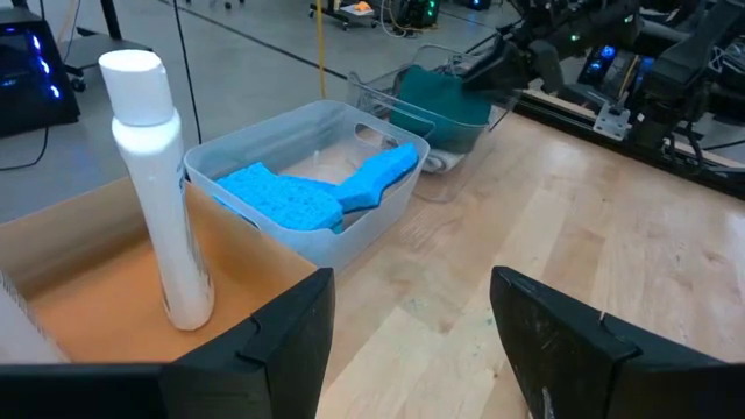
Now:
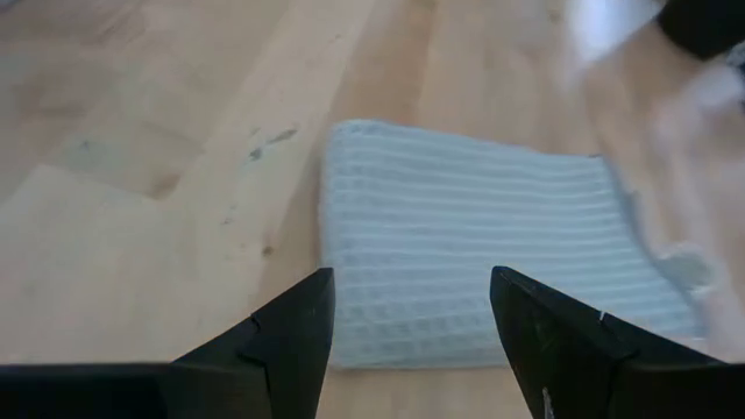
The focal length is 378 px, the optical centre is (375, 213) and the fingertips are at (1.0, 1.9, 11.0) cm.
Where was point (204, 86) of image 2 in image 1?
[462, 279]
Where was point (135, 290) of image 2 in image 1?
[434, 379]
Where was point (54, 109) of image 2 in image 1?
[399, 282]
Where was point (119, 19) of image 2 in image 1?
[424, 239]
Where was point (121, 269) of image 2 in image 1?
[428, 367]
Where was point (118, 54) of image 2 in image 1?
[424, 257]
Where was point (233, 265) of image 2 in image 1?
[478, 379]
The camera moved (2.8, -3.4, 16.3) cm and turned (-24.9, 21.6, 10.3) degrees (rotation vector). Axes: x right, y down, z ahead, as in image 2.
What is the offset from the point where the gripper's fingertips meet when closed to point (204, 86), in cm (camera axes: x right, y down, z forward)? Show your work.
Match in image 1: (462, 279)
Lens distortion: small
Without the rotation = (462, 279) rotated by (24.9, -21.6, -10.3) degrees = (312, 107)
Parallax in x = 312 − 204 = 108 px
Pixels from centre = 312 − 375 = -63 px
Depth = (focal length × move right − pixels from centre × move ahead) / parallax = (378 × 2.8 − (-63) × 16.3) / 108 = (1058.4 − (-1026.9)) / 108 = 2085.3 / 108 = 19.3 cm
Right of the camera = (x − centre x) × depth / focal length = (204 − 375) × 19.3 / 378 = -8.7 cm
Down from the camera = (y − centre y) × depth / focal length = (86 − 213) × 19.3 / 378 = -6.5 cm
Offset = (right, down, depth) − fingertips = (-8.7, -6.5, 19.3) − (1.0, 1.9, 11.0) = (-9.7, -8.4, 8.3) cm
Would closing now pinch that exact spot? no
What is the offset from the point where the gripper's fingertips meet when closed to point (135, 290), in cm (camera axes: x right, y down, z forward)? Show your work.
Match in image 1: (434, 379)
Lens distortion: small
Without the rotation = (434, 379) rotated by (24.9, -21.6, -10.3) degrees = (302, 205)
Parallax in x = 302 − 135 = 167 px
Pixels from centre = 302 − 375 = -73 px
Depth = (focal length × move right − pixels from centre × move ahead) / parallax = (378 × 2.8 − (-73) × 16.3) / 167 = (1058.4 − (-1189.9)) / 167 = 2248.3 / 167 = 13.5 cm
Right of the camera = (x − centre x) × depth / focal length = (135 − 375) × 13.5 / 378 = -8.6 cm
Down from the camera = (y − centre y) × depth / focal length = (290 − 213) × 13.5 / 378 = 2.8 cm
Offset = (right, down, depth) − fingertips = (-8.6, 2.8, 13.5) − (1.0, 1.9, 11.0) = (-9.6, 0.9, 2.5) cm
Would closing now pinch that exact spot? no
